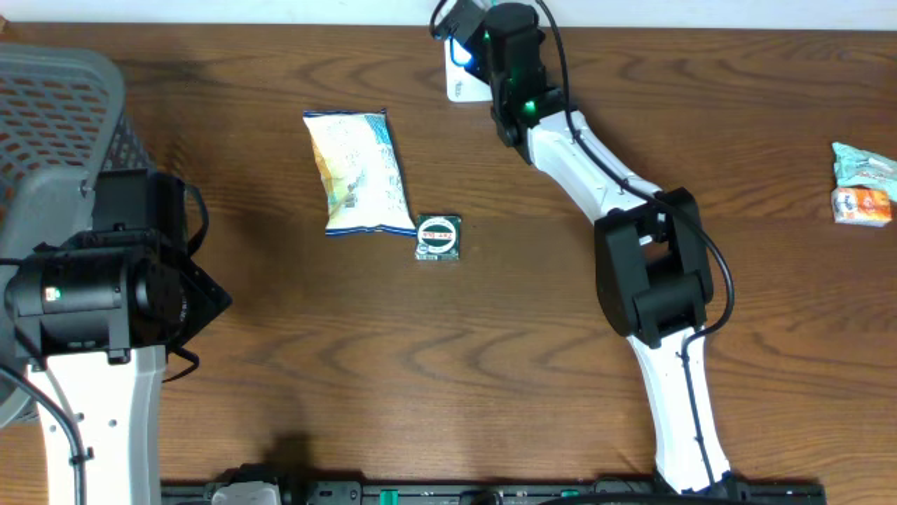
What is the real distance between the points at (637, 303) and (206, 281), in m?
0.398
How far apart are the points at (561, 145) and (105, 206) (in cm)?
43.2
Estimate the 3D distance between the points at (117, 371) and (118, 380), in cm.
0.6
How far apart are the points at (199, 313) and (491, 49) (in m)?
0.431
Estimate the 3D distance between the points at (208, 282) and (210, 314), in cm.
3.9
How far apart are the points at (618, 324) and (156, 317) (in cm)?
41.4
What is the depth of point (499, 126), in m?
0.753
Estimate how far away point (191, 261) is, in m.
0.601
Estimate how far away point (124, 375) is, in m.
0.376
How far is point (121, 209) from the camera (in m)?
0.449
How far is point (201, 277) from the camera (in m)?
0.595
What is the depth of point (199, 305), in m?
0.570
